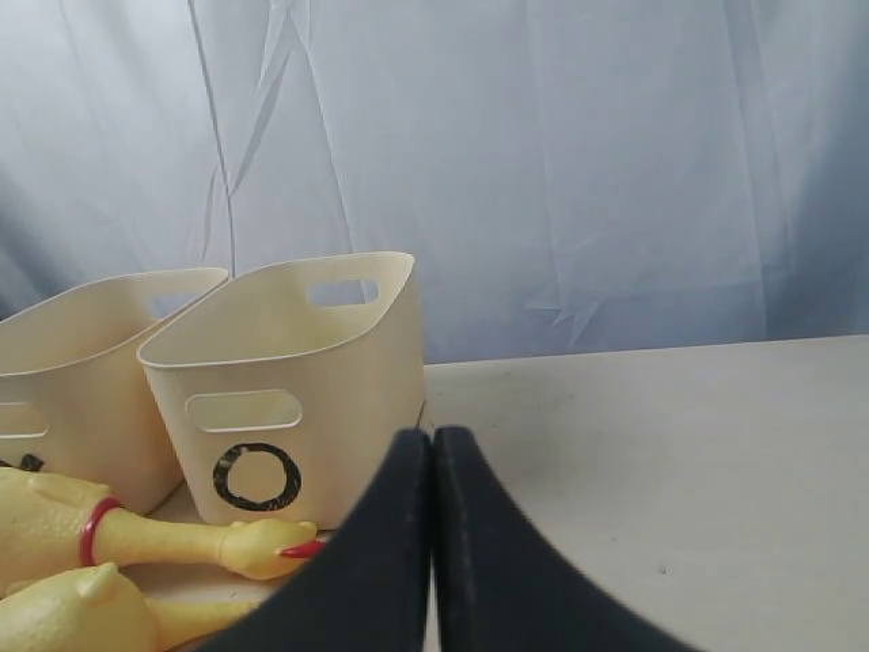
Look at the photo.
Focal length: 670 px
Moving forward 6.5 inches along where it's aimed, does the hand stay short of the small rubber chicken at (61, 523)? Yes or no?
Yes
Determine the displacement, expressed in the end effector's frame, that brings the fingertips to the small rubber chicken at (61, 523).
The TCP reaches the small rubber chicken at (61, 523) after a tool-frame translation of 23.8 centimetres left, 22.1 centimetres down and 26.3 centimetres forward.
